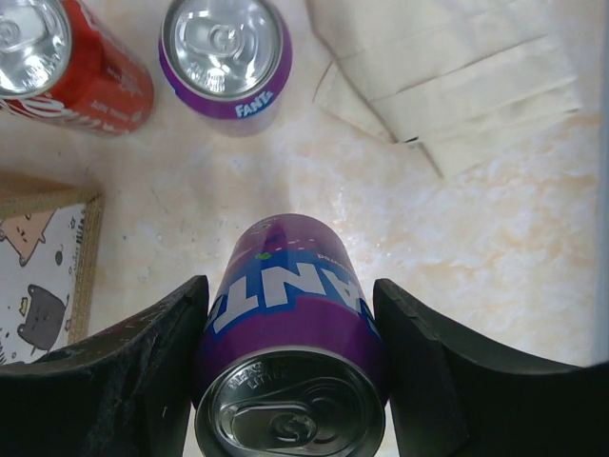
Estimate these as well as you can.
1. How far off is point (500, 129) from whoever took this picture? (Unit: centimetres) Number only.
28
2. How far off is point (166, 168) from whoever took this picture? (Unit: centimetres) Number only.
28
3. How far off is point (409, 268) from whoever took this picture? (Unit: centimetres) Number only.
31
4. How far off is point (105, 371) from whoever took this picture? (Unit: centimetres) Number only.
6
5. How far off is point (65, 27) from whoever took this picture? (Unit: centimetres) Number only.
16
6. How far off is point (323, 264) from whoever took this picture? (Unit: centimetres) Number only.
14
